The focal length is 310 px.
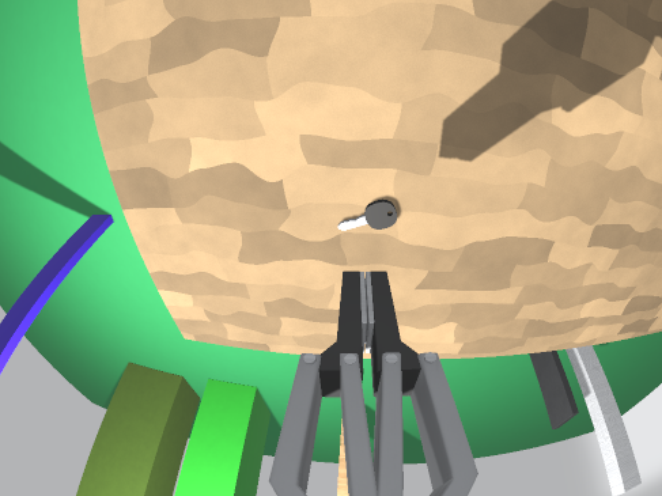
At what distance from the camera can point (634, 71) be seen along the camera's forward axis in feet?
0.380

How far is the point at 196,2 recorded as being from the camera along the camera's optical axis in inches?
5.22

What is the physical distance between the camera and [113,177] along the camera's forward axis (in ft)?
0.702

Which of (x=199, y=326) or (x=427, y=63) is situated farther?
(x=199, y=326)

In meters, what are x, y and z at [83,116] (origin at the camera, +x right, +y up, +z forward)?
(-1.044, 0.529, 0.940)

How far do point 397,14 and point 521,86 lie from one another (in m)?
0.085

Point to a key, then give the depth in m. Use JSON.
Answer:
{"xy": [373, 216], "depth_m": 0.212}

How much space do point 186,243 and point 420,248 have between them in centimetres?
19.3

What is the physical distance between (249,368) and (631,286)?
2.092 meters

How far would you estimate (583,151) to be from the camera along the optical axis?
6.38 inches

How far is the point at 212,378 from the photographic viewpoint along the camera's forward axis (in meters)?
2.159

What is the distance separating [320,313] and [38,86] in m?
1.630

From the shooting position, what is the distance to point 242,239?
241mm

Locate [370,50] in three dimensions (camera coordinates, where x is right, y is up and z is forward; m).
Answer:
(0.020, 0.108, 0.148)

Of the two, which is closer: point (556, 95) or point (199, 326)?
point (556, 95)

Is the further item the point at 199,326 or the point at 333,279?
the point at 199,326

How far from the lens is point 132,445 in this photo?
5.590 feet

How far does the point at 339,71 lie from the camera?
0.157 metres
